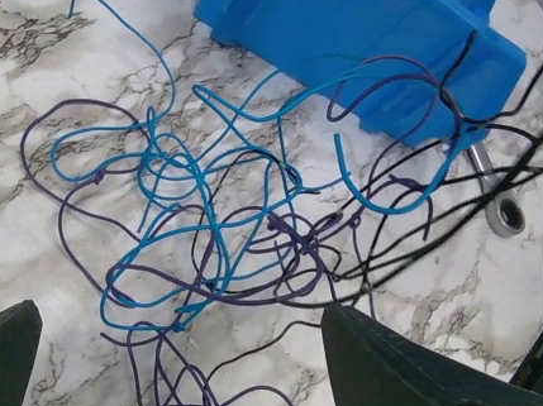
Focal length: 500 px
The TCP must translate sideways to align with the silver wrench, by 0.27 m right.
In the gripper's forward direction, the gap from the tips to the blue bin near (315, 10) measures 0.24 m.
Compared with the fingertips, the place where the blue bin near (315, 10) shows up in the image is higher.
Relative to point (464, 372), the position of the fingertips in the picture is higher.
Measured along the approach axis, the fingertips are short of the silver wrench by 0.23 m.
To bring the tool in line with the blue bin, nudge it right.
